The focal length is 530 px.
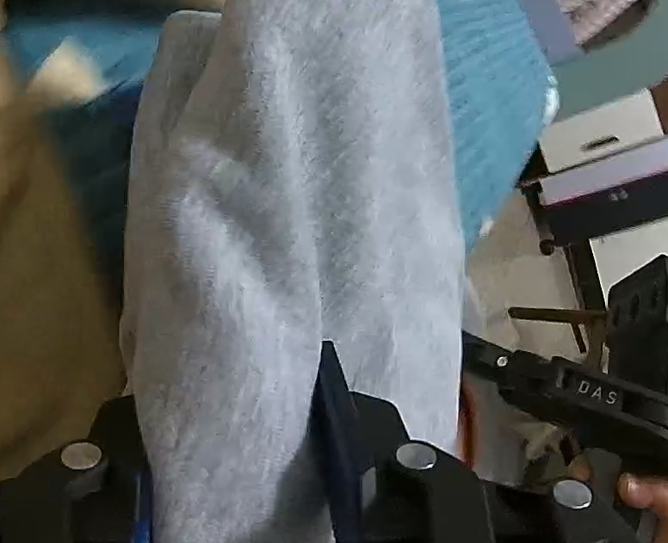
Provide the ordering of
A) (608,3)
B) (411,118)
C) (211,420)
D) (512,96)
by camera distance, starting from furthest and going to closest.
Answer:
1. (608,3)
2. (512,96)
3. (411,118)
4. (211,420)

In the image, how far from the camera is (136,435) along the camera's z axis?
8.8 centimetres

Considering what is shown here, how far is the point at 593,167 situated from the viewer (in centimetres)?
180.7

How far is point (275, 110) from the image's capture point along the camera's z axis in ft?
0.36

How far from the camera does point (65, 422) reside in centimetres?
14.1

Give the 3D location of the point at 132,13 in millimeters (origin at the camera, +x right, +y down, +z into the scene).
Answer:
(-94, -125, 221)

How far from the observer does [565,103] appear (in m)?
0.89

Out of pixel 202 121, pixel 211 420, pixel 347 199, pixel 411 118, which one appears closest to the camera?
pixel 211 420

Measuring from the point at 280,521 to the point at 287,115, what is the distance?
86 millimetres

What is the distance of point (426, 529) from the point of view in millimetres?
70

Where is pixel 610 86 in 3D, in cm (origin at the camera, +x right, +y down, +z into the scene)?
(51.7, -31.6, 83.1)

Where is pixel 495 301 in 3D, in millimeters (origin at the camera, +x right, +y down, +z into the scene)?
(528, 103, 1676)

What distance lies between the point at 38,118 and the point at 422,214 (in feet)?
0.41

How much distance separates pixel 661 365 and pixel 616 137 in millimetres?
1756

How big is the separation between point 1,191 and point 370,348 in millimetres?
115

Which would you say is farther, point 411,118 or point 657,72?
point 657,72

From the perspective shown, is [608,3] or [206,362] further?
[608,3]

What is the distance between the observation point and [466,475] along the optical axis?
0.260 ft

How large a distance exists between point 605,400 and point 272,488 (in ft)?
0.65

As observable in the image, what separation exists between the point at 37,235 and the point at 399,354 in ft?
0.37

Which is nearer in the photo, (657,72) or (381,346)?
(381,346)

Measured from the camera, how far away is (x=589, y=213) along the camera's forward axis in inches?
76.55

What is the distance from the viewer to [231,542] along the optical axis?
0.286ft
